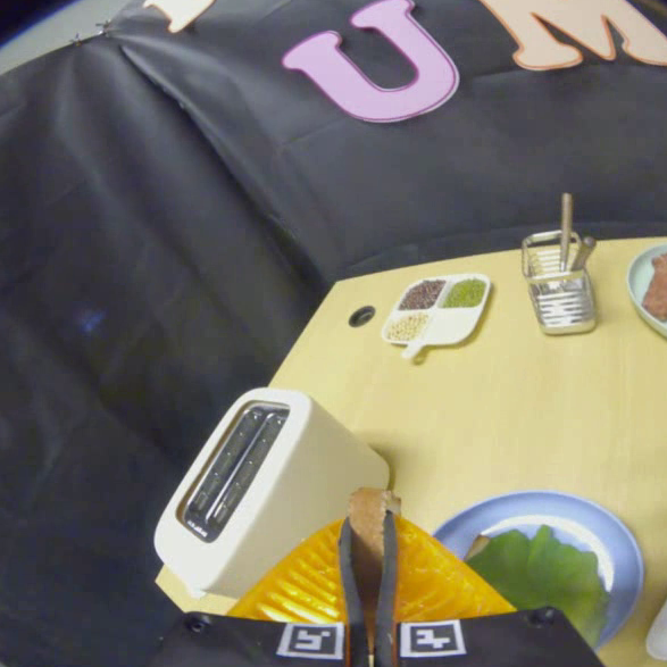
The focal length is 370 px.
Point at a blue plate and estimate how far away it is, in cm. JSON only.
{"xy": [588, 527], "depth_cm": 24.8}
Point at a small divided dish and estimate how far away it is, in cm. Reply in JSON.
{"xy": [416, 326], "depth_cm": 54.9}
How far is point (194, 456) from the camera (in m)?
0.748
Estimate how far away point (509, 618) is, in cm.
6.6
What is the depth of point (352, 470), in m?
0.342
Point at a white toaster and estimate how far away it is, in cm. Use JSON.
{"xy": [275, 474], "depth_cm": 27.0}
